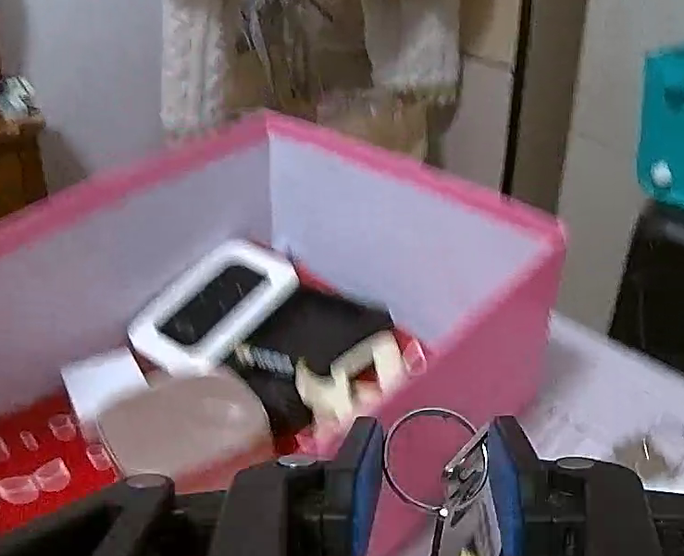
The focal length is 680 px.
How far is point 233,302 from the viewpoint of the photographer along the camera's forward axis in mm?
396

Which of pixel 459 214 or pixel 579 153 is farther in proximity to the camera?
pixel 579 153

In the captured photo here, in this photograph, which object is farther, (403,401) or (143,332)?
(143,332)

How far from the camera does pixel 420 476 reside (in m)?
0.27

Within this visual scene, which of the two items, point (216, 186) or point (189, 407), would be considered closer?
point (189, 407)

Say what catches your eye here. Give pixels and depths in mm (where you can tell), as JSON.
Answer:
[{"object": "white Wi-Fi box", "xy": [215, 299], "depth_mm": 400}, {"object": "pink box", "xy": [412, 194], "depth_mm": 365}, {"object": "key ring", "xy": [424, 463]}]

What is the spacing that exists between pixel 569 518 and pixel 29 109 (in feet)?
4.26

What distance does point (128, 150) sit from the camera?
5.614ft

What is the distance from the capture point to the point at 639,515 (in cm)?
7.6

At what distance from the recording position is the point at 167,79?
1096 millimetres

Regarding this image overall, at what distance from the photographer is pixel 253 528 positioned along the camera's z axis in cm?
8.0

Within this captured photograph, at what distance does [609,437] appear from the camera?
347 millimetres

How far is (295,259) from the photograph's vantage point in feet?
1.48

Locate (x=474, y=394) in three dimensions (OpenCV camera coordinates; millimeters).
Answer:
(55, 49, 285)

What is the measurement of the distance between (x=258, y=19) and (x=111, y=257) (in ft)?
4.39

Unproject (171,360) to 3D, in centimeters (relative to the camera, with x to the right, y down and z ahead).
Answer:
(-9.3, 4.4, 36.6)

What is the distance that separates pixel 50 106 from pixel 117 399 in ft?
4.64

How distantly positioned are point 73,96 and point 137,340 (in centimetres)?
136.7
